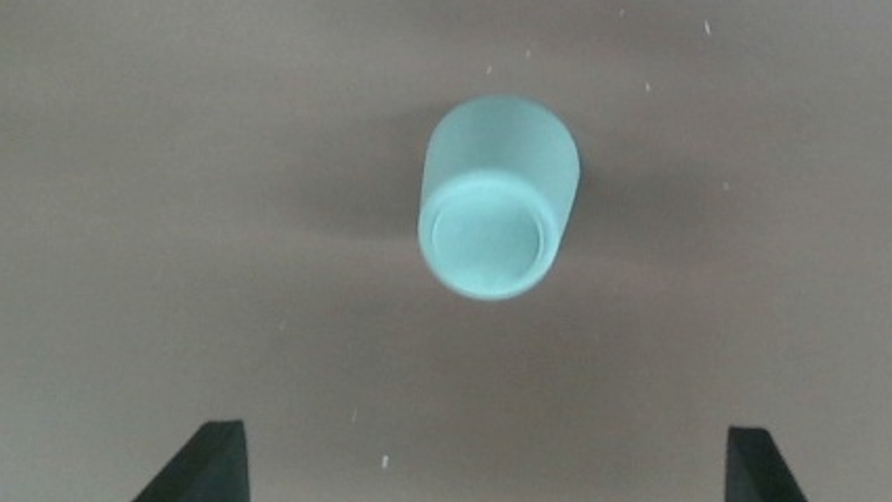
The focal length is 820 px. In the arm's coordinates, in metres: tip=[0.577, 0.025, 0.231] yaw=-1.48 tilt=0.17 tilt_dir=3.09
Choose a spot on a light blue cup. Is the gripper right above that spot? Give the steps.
Light blue cup: at (504, 162)
Where the gripper would land: (527, 182)
Offset right in the image: about -0.009 m
Offset up in the image: about 0.005 m
Image right, in the arm's axes = (cos(yaw), sin(yaw)) = (cos(-1.48), sin(-1.48)) = (0.091, -0.996)
Image up, in the arm's axes = (-sin(yaw), cos(yaw)) = (0.996, 0.091)
Move = offset right * image right + offset up * image up = -0.009 * (0.091, -0.996) + 0.005 * (0.996, 0.091) = (0.004, 0.009) m
Goal = tip + move = (0.577, 0.025) + (0.004, 0.009) = (0.581, 0.034) m
Distance to move = sqrt(0.004^2 + 0.009^2) = 0.010 m
Lined up (within 0.02 m)? 0.010 < 0.02, so yes
